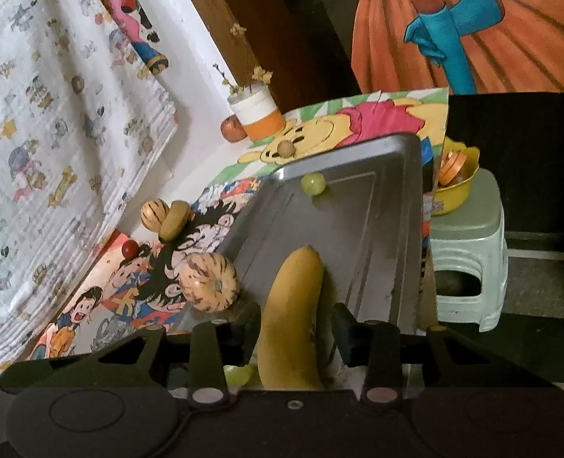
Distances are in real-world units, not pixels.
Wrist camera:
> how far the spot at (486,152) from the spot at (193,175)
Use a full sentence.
The straight-line distance between the spot at (486,152) and the spot at (193,175) is 73.2 centimeters.
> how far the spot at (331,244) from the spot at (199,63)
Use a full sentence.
The straight-line distance between the spot at (331,244) and the spot at (199,63) is 59.6 centimeters.
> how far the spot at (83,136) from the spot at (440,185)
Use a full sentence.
The straight-line distance between the spot at (83,136) and the spot at (440,185) is 67.4 centimeters.
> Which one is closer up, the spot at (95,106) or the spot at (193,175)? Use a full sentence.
Of the two, the spot at (95,106) and the spot at (193,175), the one nearest the camera is the spot at (95,106).
